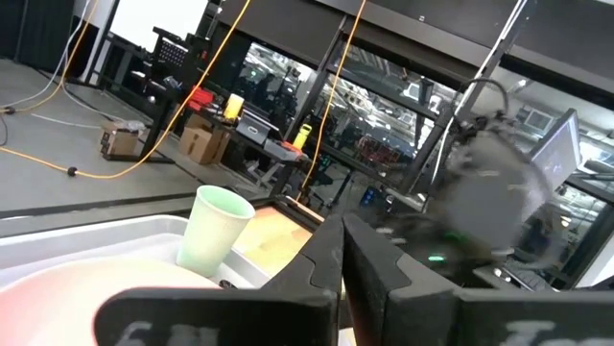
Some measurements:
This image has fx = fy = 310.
[INFO] the cup at <223, 212> breadth (cm): 6.3
[INFO] distance from camera to the cup at <223, 212> (cm): 38.4
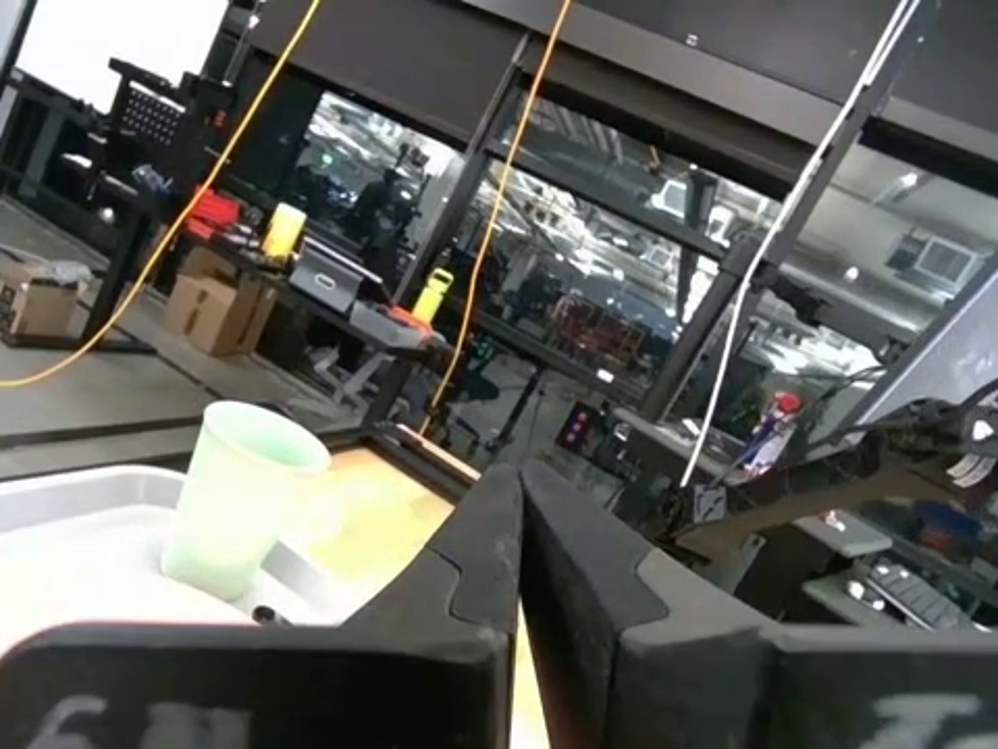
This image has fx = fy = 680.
[INFO] distance from camera to the cup at <238, 444> (cm): 41.8
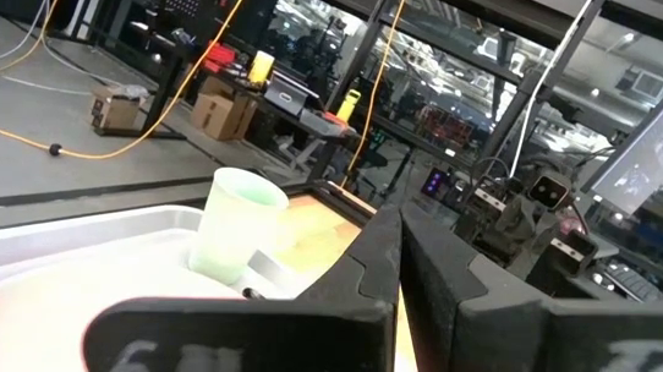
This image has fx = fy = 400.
[INFO] distance from camera to the cup at <230, 231> (cm): 39.6
